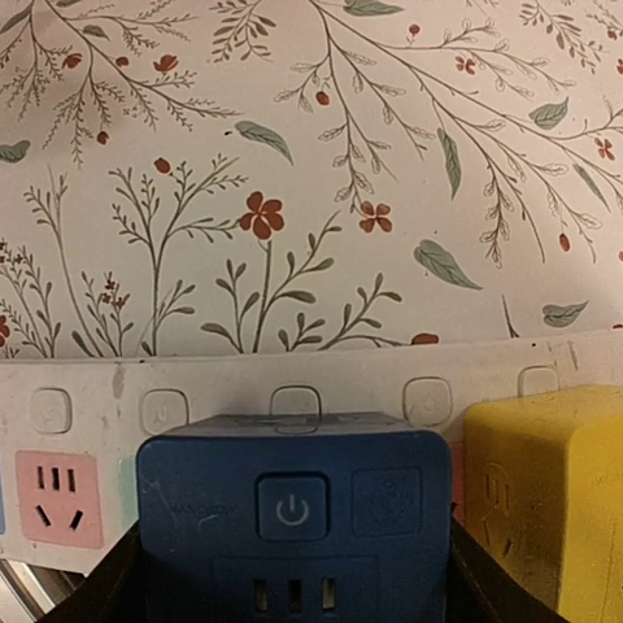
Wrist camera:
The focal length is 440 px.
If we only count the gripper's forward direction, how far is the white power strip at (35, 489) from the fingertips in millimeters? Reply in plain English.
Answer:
Roughly 29 mm ahead of the tips.
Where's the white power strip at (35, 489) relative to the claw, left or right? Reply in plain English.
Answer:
That's left.
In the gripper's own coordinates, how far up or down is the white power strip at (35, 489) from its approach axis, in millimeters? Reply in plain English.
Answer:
Shift 25 mm down.
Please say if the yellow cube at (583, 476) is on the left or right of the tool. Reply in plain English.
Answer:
Going by the photo, right.
